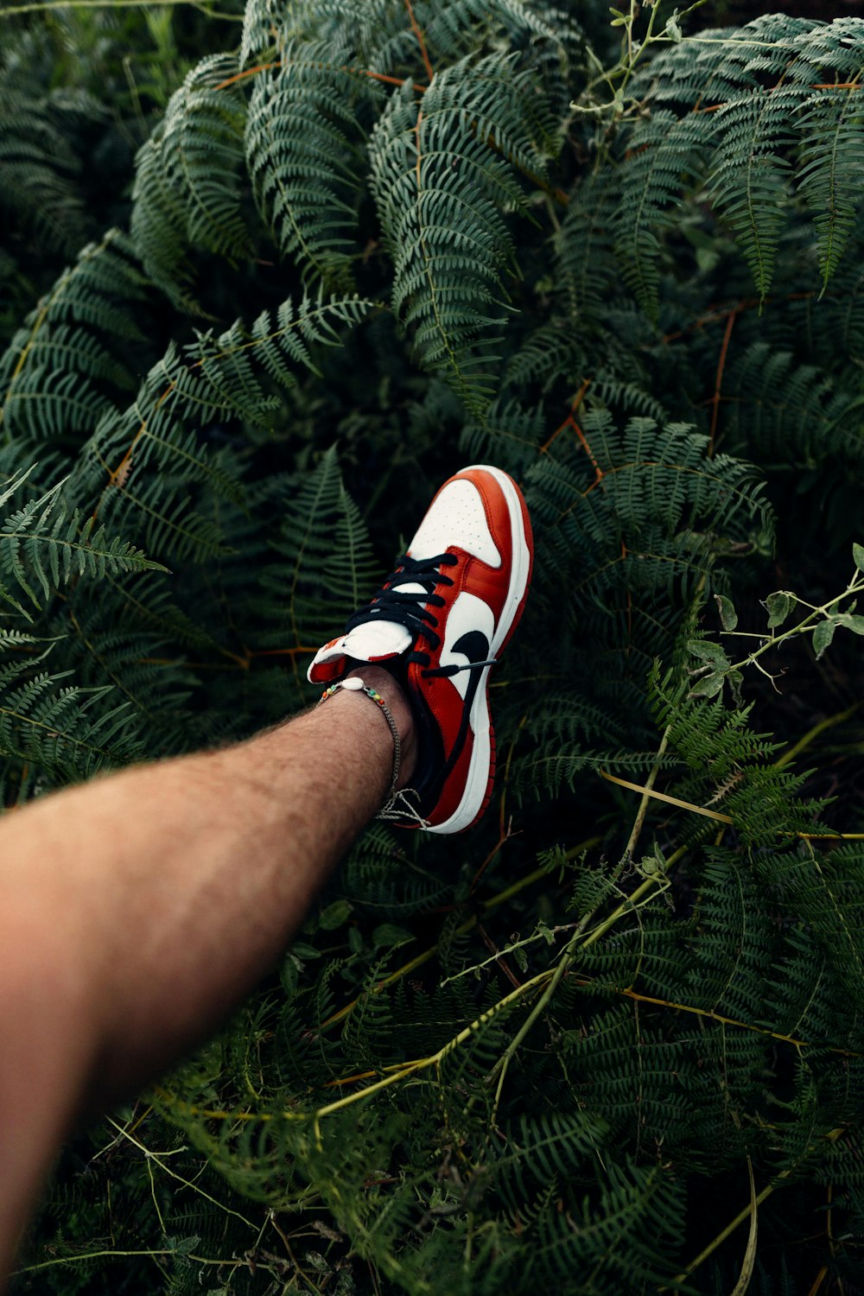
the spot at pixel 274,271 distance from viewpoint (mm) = 838
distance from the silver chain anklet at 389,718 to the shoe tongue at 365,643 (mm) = 59
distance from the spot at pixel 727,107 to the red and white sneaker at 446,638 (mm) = 415
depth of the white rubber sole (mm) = 706
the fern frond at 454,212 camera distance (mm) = 629
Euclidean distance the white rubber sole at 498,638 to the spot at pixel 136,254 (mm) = 453
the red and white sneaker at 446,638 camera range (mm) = 673
